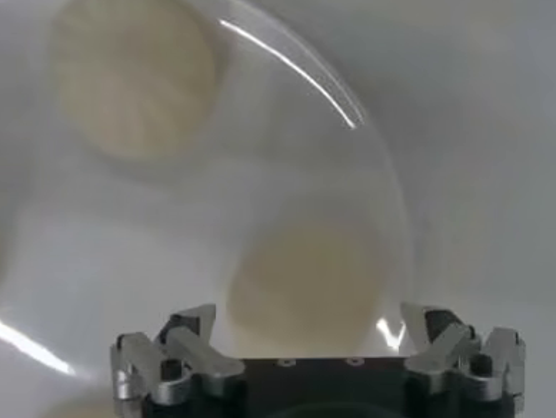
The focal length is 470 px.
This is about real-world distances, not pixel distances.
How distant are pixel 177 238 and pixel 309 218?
2.90 inches

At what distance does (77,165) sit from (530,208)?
277mm

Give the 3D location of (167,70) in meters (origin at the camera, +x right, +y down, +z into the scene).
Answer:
(-0.058, -0.073, 0.251)

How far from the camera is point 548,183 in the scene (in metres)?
0.306

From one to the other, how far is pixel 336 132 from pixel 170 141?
0.091 m

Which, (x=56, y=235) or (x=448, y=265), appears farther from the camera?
(x=448, y=265)

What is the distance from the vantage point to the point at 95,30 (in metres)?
0.239

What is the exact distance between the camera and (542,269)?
1.009ft

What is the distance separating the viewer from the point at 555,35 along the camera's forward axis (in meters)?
0.302

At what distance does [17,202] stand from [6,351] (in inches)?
3.07

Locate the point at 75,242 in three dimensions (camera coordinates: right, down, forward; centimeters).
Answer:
(-10.7, 1.8, 24.9)

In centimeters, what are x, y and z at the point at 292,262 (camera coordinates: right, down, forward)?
(0.8, 3.0, 26.7)

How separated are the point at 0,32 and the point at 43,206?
8.7 cm

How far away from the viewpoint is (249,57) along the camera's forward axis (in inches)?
10.03

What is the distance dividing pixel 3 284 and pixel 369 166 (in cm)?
20.5

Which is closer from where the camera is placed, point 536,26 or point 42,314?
point 42,314

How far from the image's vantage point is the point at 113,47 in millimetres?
243

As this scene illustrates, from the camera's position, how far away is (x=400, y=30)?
0.932 ft

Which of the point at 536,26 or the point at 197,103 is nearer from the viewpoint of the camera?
the point at 197,103

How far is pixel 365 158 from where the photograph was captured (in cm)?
26.6

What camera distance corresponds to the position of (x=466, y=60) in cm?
29.2
